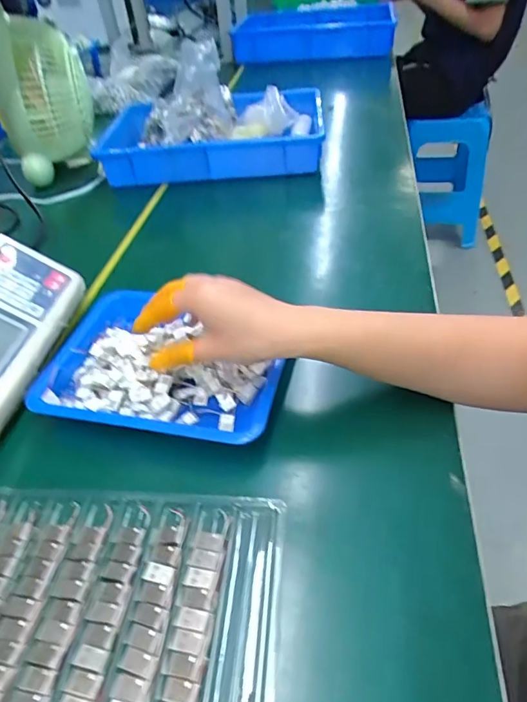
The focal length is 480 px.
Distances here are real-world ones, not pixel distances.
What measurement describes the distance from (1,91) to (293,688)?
839 millimetres

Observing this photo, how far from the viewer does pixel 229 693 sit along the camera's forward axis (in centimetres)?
26.5

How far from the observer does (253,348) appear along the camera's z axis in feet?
1.186

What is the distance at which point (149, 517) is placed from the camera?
346 millimetres

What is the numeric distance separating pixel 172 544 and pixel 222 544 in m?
0.034

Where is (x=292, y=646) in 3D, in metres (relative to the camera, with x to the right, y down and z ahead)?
(0.017, 0.176, 0.285)

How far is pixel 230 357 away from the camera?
0.375 metres

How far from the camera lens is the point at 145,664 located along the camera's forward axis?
278 mm

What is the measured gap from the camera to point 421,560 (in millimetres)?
318

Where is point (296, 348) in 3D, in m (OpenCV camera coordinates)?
(0.025, -0.002, 0.359)

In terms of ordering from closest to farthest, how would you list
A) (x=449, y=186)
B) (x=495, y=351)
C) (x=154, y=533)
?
(x=154, y=533), (x=495, y=351), (x=449, y=186)

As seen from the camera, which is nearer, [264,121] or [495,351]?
[495,351]

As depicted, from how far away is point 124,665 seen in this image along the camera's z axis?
0.279m

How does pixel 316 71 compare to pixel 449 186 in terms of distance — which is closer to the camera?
pixel 316 71

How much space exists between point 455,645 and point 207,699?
5.68 inches

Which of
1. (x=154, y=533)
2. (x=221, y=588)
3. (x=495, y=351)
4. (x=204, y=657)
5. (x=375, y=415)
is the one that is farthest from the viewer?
(x=375, y=415)

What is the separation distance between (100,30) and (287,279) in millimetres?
1087

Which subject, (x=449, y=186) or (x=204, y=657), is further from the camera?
(x=449, y=186)

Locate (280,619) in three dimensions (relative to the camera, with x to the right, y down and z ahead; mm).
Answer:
(10, 165, 295)

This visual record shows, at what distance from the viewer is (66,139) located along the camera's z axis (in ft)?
2.617

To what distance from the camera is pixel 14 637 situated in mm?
295

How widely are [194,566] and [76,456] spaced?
16.2cm

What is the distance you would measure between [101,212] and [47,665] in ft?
2.426
